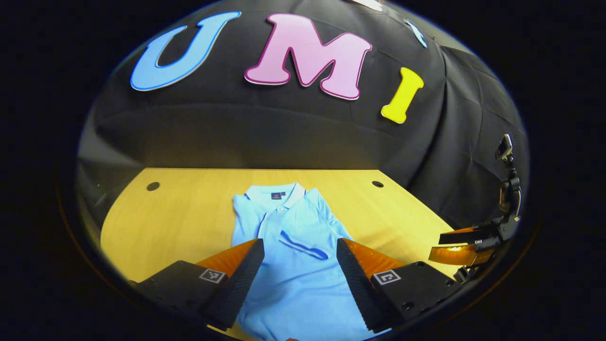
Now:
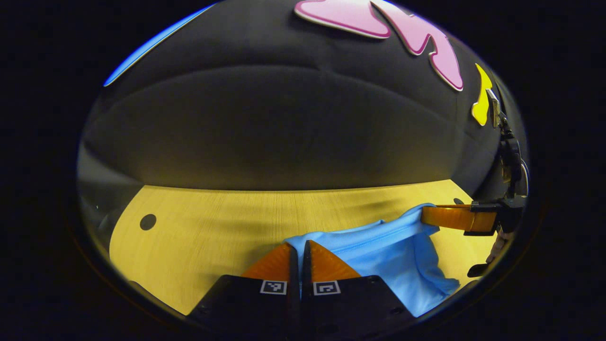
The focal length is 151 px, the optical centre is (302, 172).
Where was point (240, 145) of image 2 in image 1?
[220, 140]
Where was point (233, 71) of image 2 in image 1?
[220, 110]
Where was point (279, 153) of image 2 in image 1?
[237, 144]
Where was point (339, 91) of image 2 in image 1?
[260, 118]
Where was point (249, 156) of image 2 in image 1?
[224, 145]
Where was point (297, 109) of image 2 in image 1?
[244, 126]
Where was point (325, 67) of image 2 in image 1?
[254, 108]
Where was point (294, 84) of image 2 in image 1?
[243, 116]
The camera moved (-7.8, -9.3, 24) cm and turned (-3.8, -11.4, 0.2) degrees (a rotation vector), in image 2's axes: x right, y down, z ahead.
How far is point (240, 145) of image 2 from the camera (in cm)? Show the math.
Same point in image 1: (220, 140)
Lens distortion: too large to triangulate
Depth by eye ~ 18.0 cm
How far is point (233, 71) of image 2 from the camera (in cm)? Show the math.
Same point in image 1: (220, 110)
Lens distortion: too large to triangulate
Depth by eye ~ 10.6 cm
